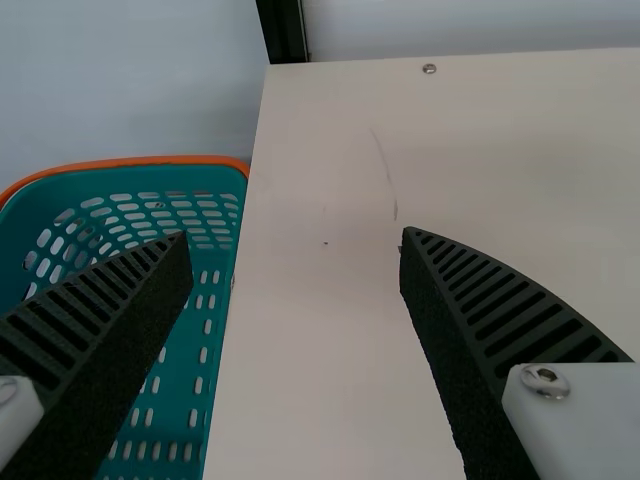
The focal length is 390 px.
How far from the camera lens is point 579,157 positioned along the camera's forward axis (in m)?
0.326

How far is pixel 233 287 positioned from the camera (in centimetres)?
29.5

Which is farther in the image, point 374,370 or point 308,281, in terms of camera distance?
point 308,281

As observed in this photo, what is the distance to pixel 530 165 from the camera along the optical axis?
1.070 feet

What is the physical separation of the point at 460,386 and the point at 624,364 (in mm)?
30

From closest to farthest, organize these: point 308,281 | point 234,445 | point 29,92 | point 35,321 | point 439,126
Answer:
point 35,321 < point 234,445 < point 308,281 < point 439,126 < point 29,92

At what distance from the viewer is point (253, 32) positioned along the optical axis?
43.6 centimetres

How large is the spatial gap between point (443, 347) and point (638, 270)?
0.894 feet

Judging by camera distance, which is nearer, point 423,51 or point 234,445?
point 234,445

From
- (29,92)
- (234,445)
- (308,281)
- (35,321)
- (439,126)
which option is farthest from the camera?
(29,92)

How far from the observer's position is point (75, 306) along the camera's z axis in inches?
3.50

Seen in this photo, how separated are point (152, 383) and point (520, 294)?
19.73 inches

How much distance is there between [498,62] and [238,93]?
1.022 ft

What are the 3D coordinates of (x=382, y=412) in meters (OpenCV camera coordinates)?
(0.040, 0.114, 0.248)

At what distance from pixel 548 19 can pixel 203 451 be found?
511mm

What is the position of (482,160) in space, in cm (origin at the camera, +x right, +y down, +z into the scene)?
(13.9, -6.3, 33.2)

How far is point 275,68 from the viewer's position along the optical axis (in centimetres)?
41.0

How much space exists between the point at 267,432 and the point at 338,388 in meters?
0.053

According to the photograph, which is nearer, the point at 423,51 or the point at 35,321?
the point at 35,321

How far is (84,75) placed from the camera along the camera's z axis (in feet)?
1.621

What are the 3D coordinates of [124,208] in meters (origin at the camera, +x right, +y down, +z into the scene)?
(-0.242, -0.032, 0.481)

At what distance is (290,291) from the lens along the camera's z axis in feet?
0.954

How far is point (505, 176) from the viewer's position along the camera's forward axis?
1.061 ft
